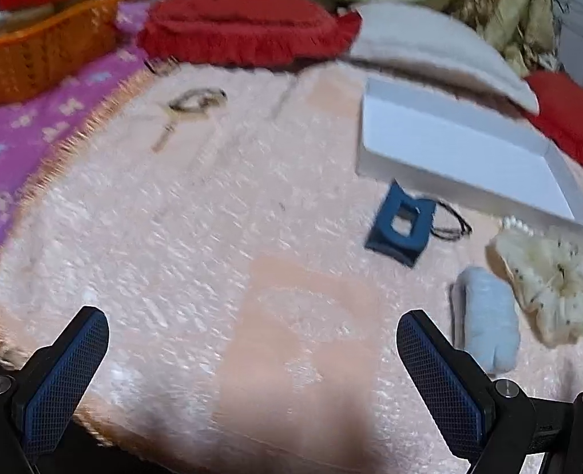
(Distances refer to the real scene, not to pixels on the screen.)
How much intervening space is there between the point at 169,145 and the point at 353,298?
0.24 meters

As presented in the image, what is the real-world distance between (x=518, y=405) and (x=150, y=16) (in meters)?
0.67

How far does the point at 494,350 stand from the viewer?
0.652 feet

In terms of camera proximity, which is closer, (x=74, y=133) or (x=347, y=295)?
(x=347, y=295)

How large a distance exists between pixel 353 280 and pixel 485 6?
1101mm

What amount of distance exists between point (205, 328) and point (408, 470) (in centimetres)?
16.0

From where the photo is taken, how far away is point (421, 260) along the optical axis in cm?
28.6

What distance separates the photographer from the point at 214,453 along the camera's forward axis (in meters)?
0.17

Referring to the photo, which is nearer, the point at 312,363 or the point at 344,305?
the point at 312,363

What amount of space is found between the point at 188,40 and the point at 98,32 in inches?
6.91

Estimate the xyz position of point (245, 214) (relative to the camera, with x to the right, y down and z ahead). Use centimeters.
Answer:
(-3.9, -1.9, 29.2)

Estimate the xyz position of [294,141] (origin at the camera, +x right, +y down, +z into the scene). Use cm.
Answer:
(0.5, -10.3, 37.4)

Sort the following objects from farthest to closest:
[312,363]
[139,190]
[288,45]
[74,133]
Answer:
1. [288,45]
2. [74,133]
3. [139,190]
4. [312,363]

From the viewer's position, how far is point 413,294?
0.26 m

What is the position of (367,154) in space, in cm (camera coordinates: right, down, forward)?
(7.5, -7.9, 33.2)

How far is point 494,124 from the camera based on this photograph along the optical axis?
0.46 metres

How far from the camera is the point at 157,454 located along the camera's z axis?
166mm

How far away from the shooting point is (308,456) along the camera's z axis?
6.87 inches

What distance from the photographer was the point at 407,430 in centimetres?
19.0

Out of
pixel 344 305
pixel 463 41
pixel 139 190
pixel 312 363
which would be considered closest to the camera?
pixel 312 363

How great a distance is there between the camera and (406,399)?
0.20m

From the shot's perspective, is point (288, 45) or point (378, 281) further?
point (288, 45)

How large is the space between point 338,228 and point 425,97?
30.0 cm
